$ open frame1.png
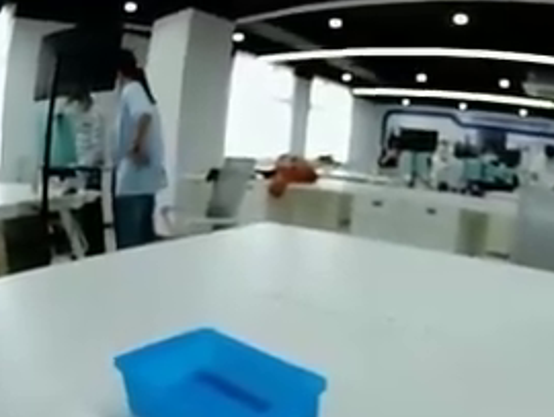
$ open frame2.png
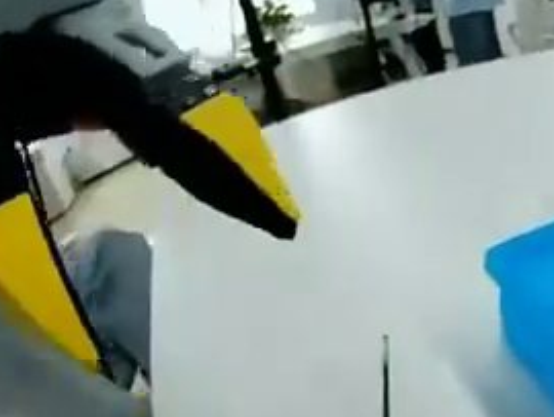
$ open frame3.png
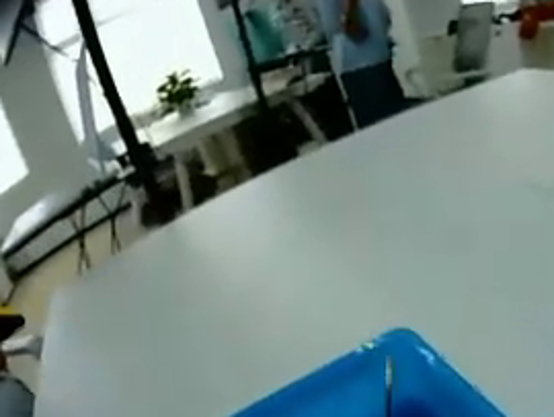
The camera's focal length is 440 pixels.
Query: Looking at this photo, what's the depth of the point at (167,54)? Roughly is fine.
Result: 408 centimeters.
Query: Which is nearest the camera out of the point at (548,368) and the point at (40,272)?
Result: The point at (548,368).
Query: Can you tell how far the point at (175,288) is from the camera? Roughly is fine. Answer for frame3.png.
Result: 49 centimeters.
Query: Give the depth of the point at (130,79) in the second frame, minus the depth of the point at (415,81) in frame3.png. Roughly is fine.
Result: -228 centimeters.
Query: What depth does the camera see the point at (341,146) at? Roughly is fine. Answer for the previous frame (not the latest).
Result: 51 centimeters.
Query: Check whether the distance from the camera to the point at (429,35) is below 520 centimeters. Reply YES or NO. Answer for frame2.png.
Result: YES.
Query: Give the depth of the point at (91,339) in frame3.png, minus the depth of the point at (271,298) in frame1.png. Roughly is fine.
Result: -25 centimeters.
